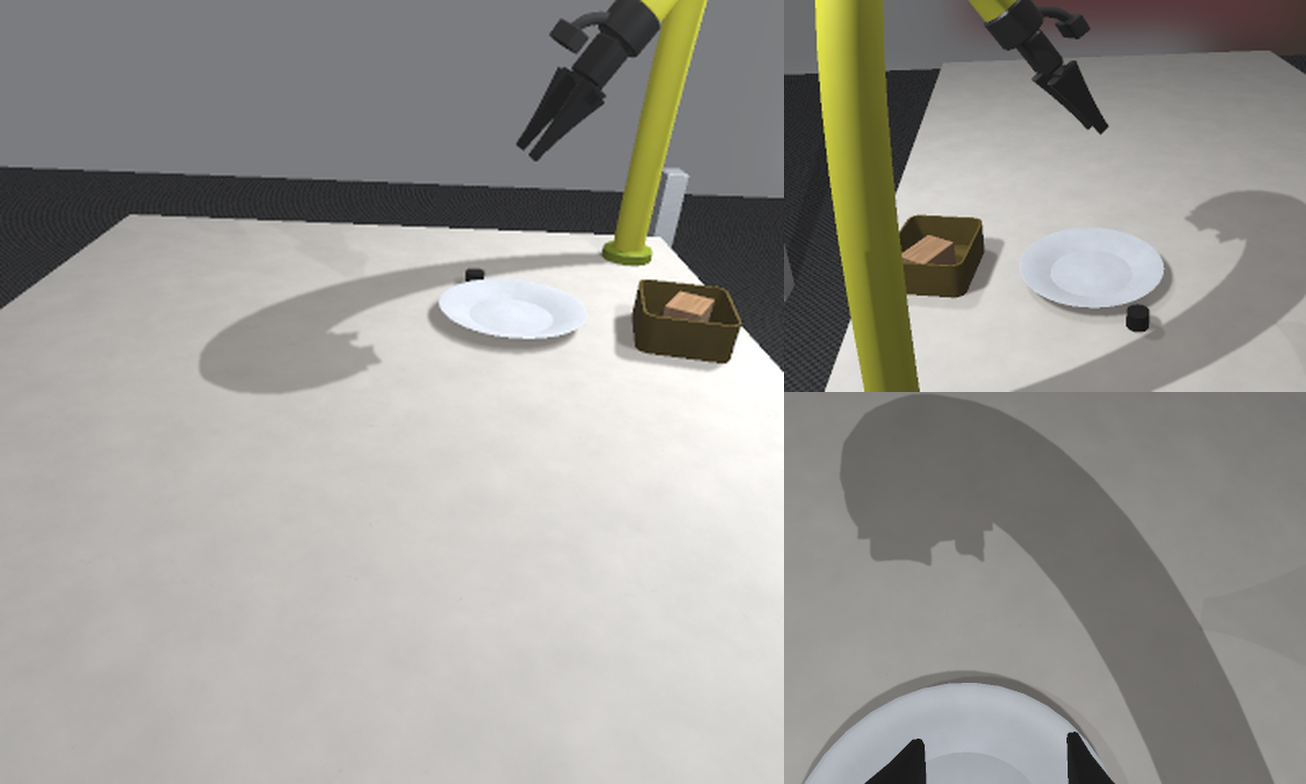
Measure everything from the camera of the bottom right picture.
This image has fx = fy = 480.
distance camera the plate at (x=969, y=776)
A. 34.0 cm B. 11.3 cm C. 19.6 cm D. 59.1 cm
A
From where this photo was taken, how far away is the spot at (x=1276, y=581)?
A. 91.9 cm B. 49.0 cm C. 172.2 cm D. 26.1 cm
B
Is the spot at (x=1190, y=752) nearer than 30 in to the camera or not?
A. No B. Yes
B
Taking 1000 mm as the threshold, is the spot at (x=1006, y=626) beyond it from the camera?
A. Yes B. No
B
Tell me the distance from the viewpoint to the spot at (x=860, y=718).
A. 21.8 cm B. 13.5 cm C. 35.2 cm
C
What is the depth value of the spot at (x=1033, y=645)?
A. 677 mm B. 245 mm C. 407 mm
C
